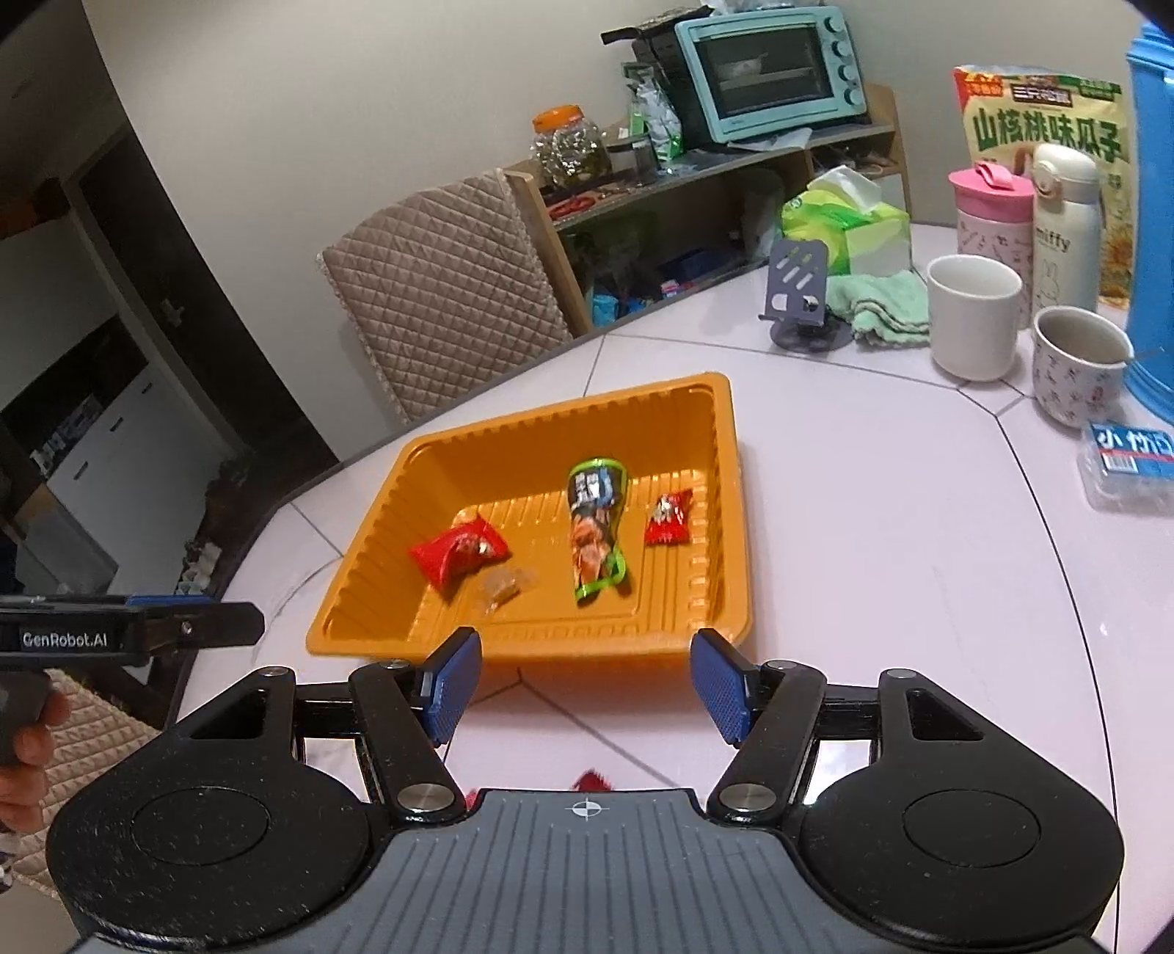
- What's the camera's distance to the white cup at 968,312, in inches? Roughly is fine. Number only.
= 13
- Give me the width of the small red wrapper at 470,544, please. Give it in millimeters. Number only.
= 35
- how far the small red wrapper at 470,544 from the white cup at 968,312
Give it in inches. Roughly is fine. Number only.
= 16
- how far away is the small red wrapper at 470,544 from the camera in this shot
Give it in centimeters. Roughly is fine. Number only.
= 40
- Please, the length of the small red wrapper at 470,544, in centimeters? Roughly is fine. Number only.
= 6
